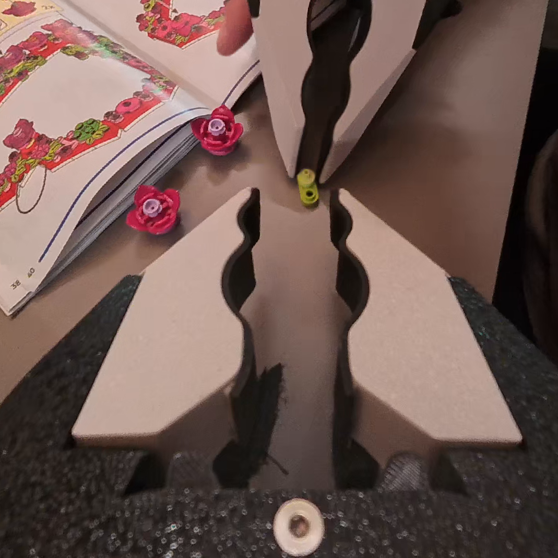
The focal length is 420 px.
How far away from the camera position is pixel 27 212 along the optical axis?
17.8 centimetres

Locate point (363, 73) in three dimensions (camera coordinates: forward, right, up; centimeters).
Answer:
(15.4, 3.3, 8.1)

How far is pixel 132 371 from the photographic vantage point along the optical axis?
7.6 centimetres

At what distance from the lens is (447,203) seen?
0.590ft

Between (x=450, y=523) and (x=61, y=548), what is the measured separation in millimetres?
45

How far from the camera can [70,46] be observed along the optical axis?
0.654 feet

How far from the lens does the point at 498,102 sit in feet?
0.629

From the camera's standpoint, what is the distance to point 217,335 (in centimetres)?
8.2

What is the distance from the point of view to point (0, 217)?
0.183 meters

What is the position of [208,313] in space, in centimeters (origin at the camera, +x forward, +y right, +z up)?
(8.7, -1.4, -0.6)

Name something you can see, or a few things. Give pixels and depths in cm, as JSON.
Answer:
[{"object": "open instruction booklet", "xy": [37, 86], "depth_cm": 19.0}]

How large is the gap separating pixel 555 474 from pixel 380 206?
0.444 ft

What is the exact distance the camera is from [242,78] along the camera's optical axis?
199 mm
